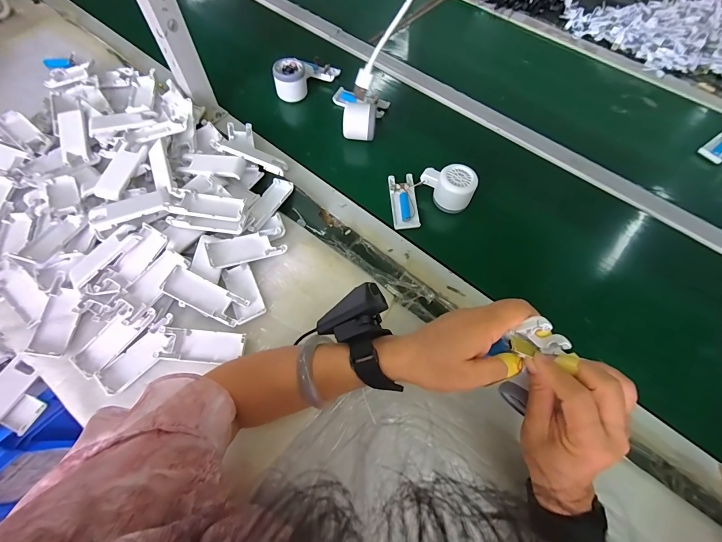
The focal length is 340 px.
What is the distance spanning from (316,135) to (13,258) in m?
0.475

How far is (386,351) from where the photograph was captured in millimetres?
305

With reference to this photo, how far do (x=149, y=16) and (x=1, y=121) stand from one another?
1.037 feet

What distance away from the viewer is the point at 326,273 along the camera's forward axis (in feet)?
1.558

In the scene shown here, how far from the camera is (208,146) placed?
55.4 centimetres

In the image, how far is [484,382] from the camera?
10.55 inches

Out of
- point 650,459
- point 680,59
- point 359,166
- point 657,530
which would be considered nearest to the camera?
point 657,530

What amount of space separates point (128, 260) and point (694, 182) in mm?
958

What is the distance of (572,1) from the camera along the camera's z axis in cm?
81.9

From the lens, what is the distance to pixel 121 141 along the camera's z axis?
0.533m

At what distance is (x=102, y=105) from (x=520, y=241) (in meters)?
0.887

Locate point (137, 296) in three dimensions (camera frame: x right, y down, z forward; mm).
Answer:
(-281, 33, 421)

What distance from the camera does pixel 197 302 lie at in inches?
16.69

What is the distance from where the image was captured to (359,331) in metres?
0.304

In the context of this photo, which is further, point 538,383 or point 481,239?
point 481,239

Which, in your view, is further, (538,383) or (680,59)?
(680,59)

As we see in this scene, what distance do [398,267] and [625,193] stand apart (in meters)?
0.431

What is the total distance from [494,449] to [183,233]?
46.5cm

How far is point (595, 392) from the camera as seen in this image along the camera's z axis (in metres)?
0.253

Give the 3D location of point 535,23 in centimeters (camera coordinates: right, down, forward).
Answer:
(40.5, -57.2, 79.3)

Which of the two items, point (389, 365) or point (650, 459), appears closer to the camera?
point (389, 365)

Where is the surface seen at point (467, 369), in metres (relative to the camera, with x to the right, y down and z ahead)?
(0.086, 0.080, 0.272)

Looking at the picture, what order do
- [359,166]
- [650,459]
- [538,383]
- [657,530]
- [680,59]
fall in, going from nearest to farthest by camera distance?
1. [538,383]
2. [657,530]
3. [650,459]
4. [359,166]
5. [680,59]
